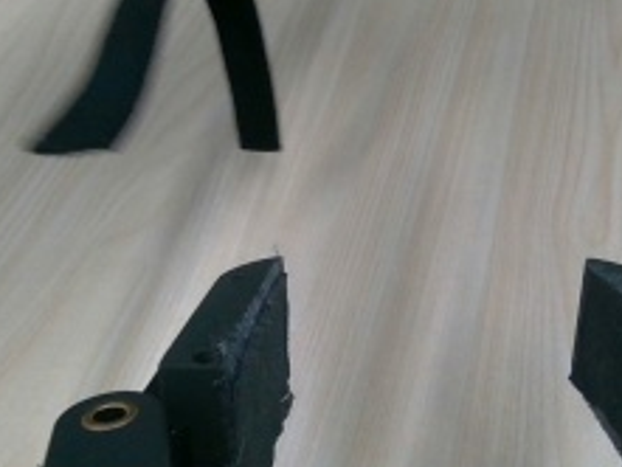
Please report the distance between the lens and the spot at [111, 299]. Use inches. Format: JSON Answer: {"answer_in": 9.1}
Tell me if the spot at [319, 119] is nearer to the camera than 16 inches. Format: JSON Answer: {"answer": true}
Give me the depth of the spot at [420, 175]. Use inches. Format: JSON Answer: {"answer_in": 9.4}
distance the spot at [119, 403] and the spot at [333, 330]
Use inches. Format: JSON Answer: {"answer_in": 5.3}
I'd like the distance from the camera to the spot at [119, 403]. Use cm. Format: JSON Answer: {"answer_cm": 7.3}
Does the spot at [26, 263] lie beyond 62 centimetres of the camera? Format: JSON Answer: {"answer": false}
